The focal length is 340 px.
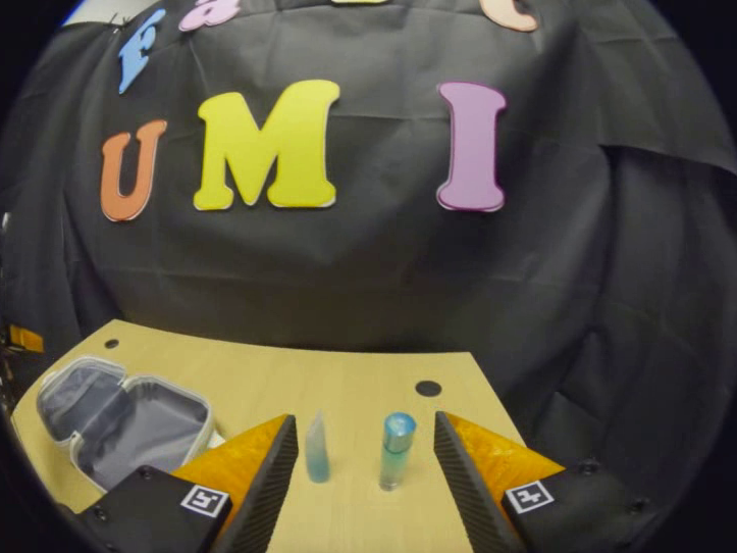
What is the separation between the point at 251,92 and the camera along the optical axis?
633 millimetres

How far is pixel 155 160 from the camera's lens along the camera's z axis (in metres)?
0.698

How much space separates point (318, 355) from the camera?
2.498ft

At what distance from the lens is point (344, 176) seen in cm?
65.7

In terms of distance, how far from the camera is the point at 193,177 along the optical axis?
2.298ft

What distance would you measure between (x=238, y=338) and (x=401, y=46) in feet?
3.081

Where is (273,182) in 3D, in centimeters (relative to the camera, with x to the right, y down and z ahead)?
(-21.3, -24.0, 67.6)

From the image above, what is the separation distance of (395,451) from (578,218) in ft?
2.546

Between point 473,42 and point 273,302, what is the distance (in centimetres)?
90.1

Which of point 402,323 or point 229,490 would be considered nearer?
point 229,490

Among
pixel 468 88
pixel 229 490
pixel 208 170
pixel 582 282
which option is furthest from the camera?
pixel 582 282

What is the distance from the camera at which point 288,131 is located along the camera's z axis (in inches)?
25.31

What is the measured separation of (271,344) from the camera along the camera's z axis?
79.8cm

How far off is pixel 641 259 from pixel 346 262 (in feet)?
2.677

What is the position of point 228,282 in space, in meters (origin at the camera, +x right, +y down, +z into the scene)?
(-0.344, 0.016, 0.744)

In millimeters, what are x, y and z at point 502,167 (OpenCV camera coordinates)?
(300, -276, 644)

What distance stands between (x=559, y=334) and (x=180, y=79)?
1386mm

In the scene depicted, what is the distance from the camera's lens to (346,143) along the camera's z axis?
63.9 cm

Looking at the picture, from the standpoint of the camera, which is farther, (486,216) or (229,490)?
(486,216)

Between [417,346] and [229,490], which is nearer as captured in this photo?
[229,490]

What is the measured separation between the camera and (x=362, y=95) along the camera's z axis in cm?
61.5

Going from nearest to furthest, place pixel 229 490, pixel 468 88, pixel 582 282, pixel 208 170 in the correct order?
pixel 229 490, pixel 468 88, pixel 208 170, pixel 582 282

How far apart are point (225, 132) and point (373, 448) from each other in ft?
2.696
